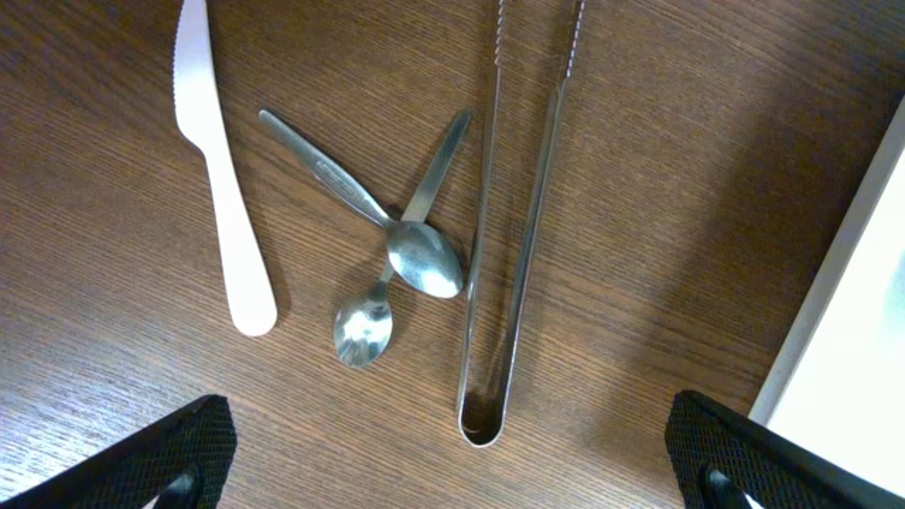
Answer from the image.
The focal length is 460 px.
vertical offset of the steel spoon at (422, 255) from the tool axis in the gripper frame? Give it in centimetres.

Down by 2.4 cm.

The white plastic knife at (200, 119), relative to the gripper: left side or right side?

Left.

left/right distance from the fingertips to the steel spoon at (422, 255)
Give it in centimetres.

Left by 1.4 cm.

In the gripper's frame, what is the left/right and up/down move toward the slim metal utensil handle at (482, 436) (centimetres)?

Right by 1.5 cm, down by 11.0 cm.

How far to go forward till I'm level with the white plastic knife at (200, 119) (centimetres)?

Roughly 16.2 cm.

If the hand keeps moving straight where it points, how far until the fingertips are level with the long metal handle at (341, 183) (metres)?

Roughly 0.151 m.

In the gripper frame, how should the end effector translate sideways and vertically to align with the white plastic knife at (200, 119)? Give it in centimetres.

Left by 12.5 cm, up by 3.4 cm.

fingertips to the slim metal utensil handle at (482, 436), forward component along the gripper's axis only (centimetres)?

Roughly 9.6 cm.

